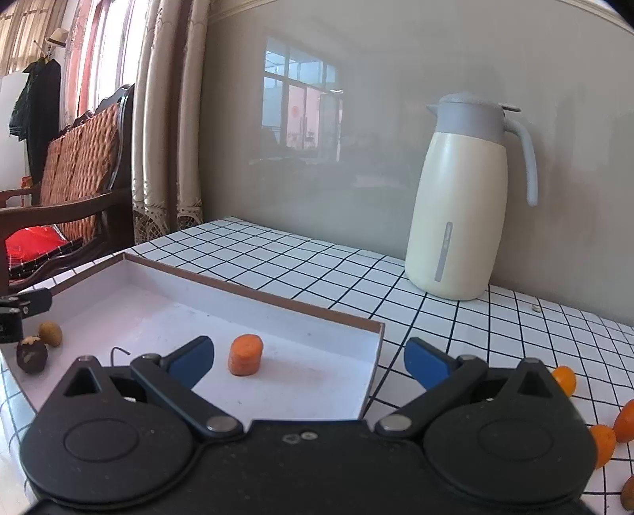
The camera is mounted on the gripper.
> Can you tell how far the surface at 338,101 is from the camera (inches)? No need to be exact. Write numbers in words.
nineteen inches
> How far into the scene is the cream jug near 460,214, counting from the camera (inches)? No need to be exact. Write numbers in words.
thirteen inches
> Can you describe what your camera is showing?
My gripper is above a surface with a white grid pattern, with a shallow white tray holding a few small items, a cream jug by the wall, some small orange items on the right and a wooden chair in the background.
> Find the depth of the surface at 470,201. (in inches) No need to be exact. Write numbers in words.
thirteen inches
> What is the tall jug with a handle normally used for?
It is normally used for holding and pouring drinks, often keeping them hot.
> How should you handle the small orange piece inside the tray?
I should grip it gently from both sides so that I don't crush it or knock it away.
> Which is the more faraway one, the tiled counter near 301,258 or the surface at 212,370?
the tiled counter near 301,258
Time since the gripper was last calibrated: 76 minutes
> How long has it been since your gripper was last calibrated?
It has been 76 minutes since my gripper was last calibrated.
